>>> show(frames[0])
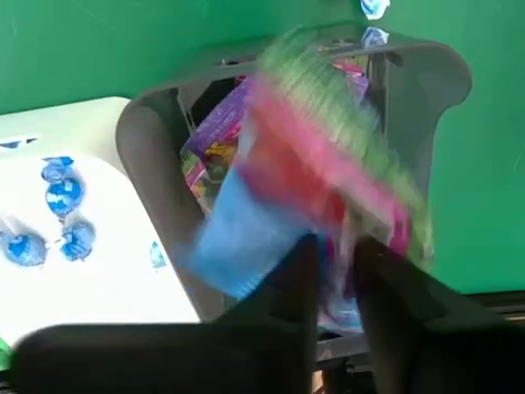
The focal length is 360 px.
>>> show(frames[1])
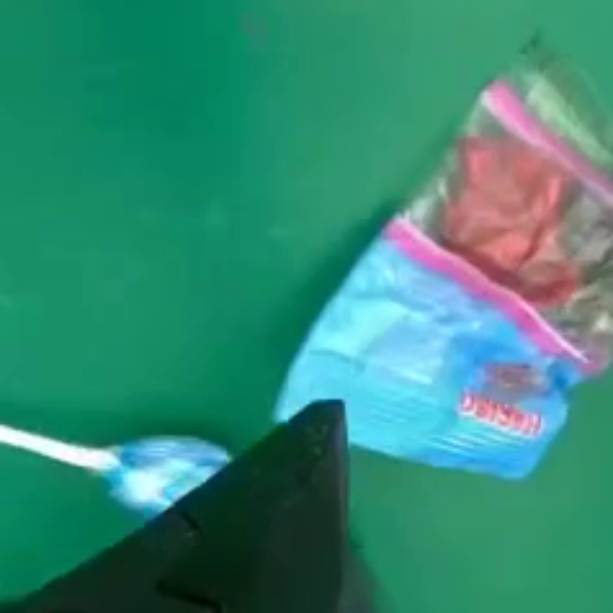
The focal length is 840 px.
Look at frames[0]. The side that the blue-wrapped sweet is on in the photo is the left.
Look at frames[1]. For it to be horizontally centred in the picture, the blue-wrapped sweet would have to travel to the left.
